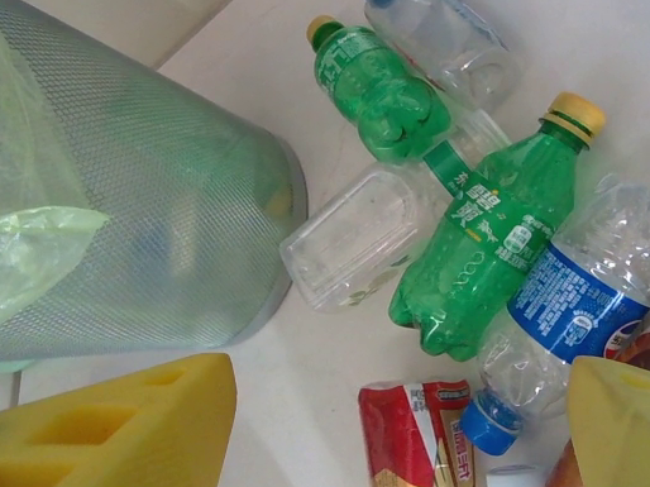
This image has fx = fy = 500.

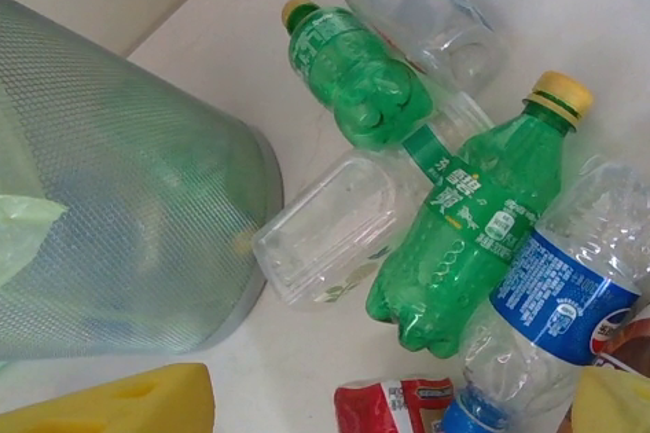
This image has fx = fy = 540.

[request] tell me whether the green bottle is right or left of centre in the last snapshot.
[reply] Right
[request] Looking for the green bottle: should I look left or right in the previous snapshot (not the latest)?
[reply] Right
